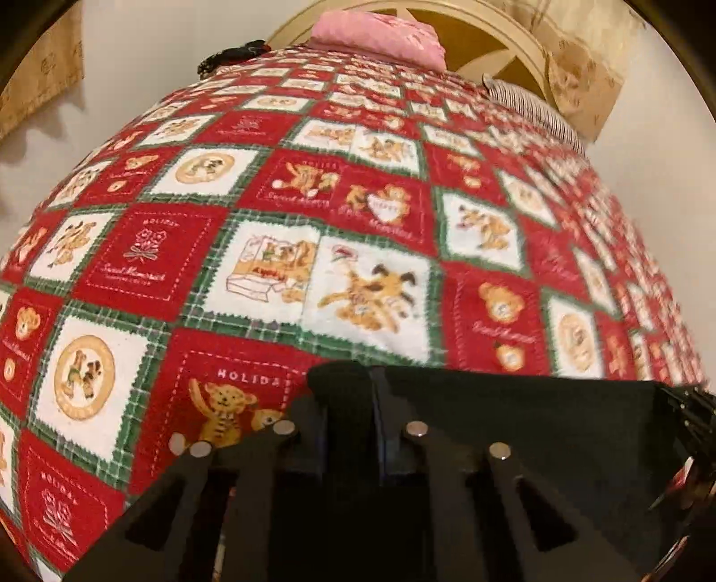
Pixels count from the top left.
<question>distance from camera to the surface at (229, 320)? (Unit: cm) Return JSON.</question>
<answer>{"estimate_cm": 13.6}</answer>
<question>what's the gap in depth from the surface at (175, 289) to the surface at (235, 95)
(Unit: cm) Return JSON.</question>
<answer>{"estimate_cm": 17.5}</answer>
<question>Let me know the depth of the surface at (517, 111). (Unit: cm) Return JSON.</question>
<answer>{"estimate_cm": 80.2}</answer>
<question>Please report the distance between the lens and the surface at (409, 307). (Unit: cm) Return JSON.</question>
<answer>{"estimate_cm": 16.1}</answer>
<question>How far are the surface at (175, 289) and the surface at (235, 95) from each other? (Unit: cm) Return JSON.</question>
<answer>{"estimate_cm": 37.7}</answer>
<question>Estimate depth: the surface at (380, 447). (Unit: cm) Return JSON.</question>
<answer>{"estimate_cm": 7.4}</answer>
<question>Estimate the distance between the camera and the surface at (446, 156). (Unit: cm) Return JSON.</question>
<answer>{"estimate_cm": 27.3}</answer>
